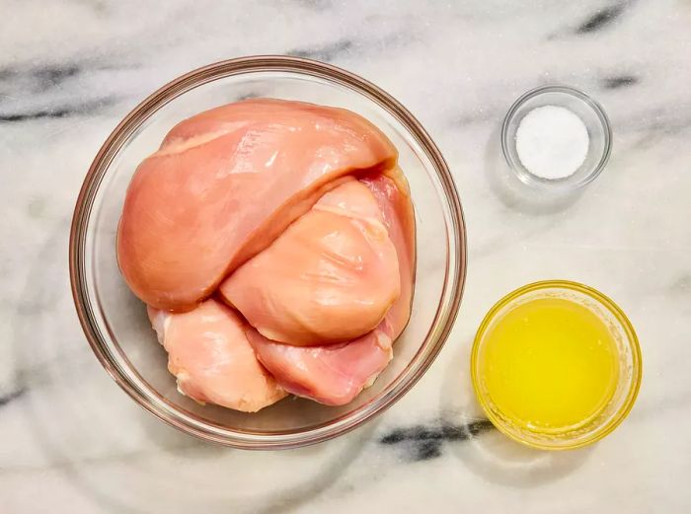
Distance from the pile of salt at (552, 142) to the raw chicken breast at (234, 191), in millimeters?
approximately 211 millimeters

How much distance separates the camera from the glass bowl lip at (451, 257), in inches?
approximately 26.7 inches

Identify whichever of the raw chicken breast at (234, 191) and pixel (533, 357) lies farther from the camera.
pixel (533, 357)

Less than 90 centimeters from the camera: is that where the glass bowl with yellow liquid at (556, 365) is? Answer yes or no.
yes

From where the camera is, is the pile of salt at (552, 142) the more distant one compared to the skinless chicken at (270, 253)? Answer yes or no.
yes

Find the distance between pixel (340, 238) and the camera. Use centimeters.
approximately 60.3 centimeters

